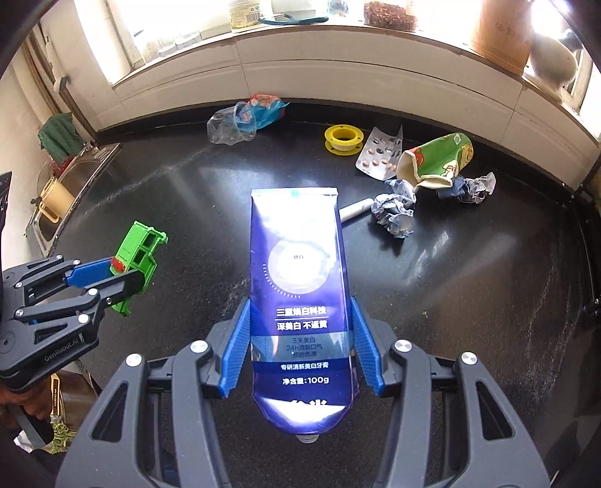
The spot at pixel (265, 235) appears at a camera distance of 123 millimeters.
The distance from the camera to the spot at pixel (110, 274) is 143 millimeters.
Looking through the camera, the spot at pixel (460, 96) is about 219 millimeters away.
The camera sees the spot at pixel (421, 168) at a depth of 237 millimeters.
Between the spot at pixel (407, 335) and the spot at pixel (340, 360), the nearer to the camera turns out to be the spot at pixel (340, 360).
distance from the spot at pixel (265, 235) to the spot at pixel (117, 243) is roughly 320 millimeters
From the spot at pixel (407, 335) to the spot at pixel (340, 360) it is 122 millimeters.
